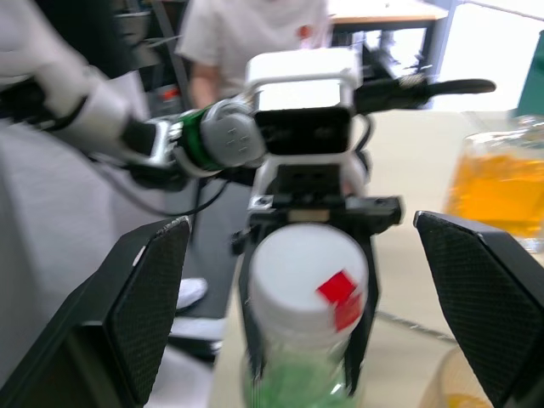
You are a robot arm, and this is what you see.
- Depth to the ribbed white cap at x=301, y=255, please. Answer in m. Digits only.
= 0.098
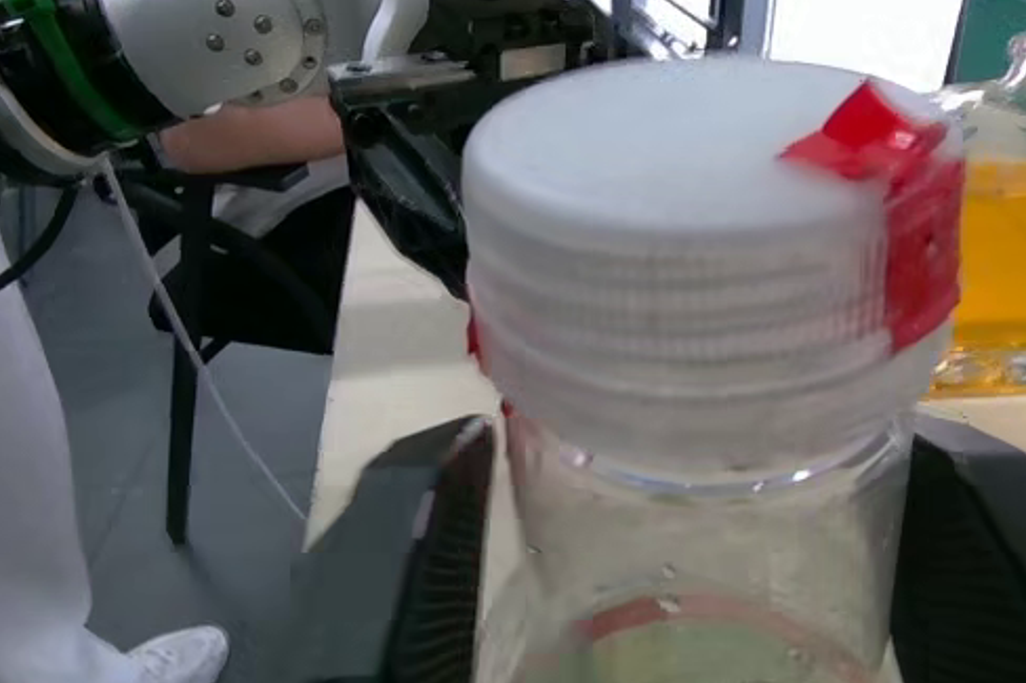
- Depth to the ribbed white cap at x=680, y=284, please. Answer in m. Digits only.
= 0.059
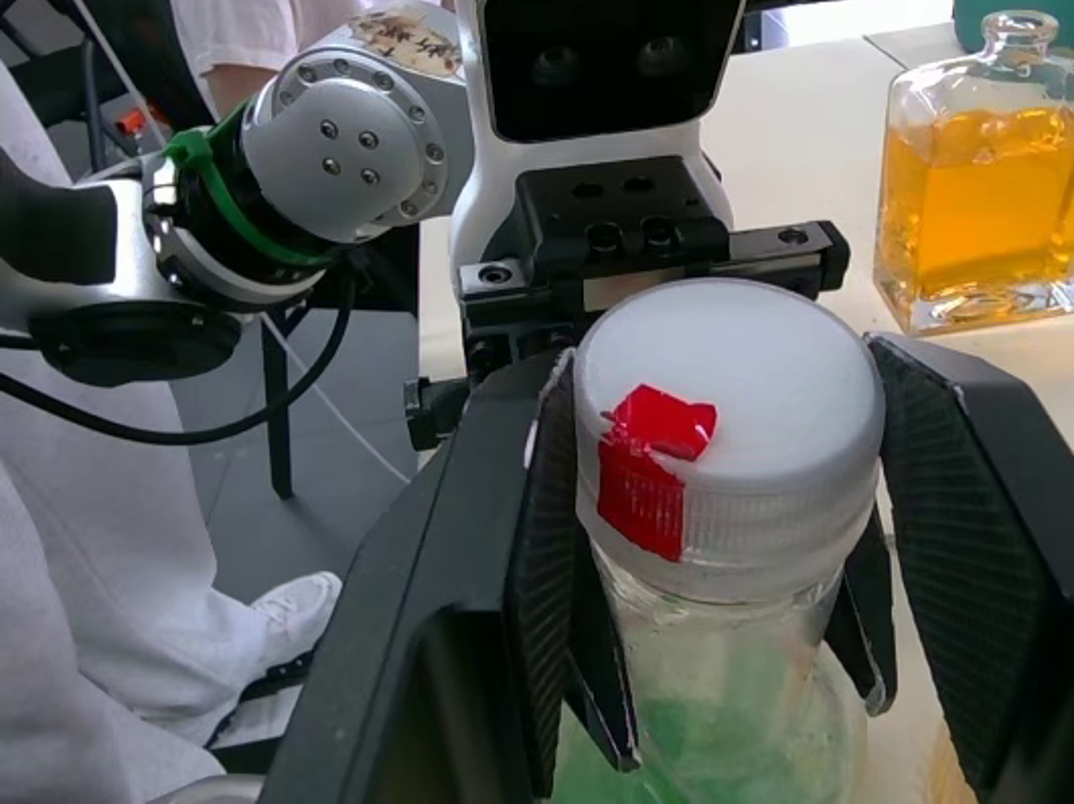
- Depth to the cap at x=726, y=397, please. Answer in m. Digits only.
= 0.089
